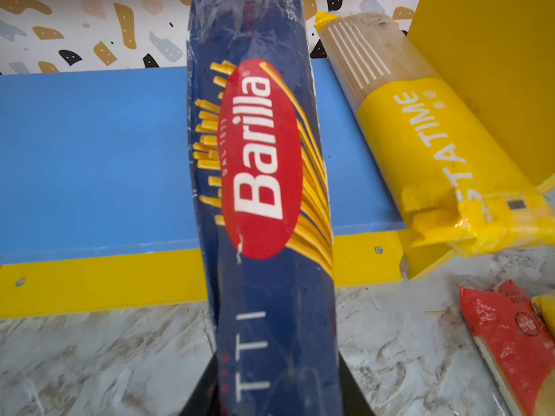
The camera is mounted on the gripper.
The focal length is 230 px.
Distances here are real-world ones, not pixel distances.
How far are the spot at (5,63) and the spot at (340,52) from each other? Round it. 48 cm
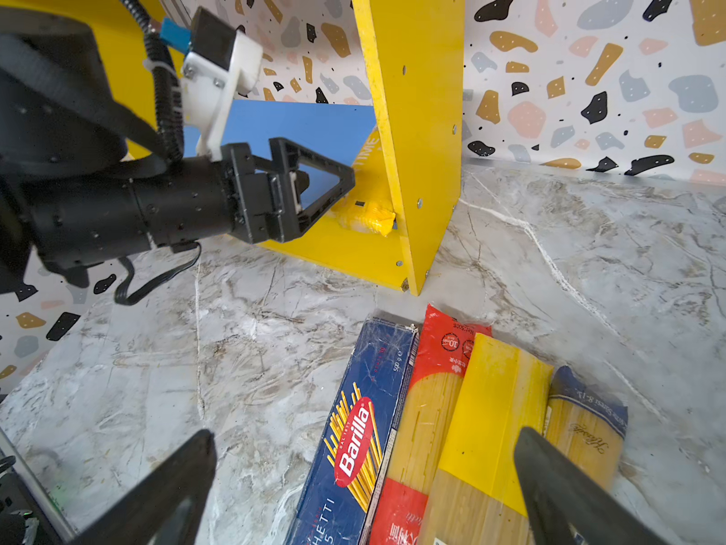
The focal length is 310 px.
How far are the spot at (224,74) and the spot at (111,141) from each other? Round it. 9 cm
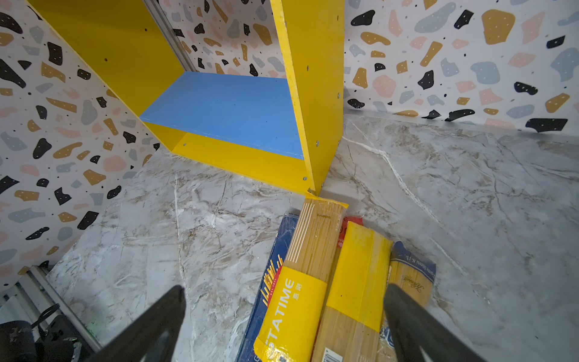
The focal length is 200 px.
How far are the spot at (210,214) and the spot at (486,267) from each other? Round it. 55 cm
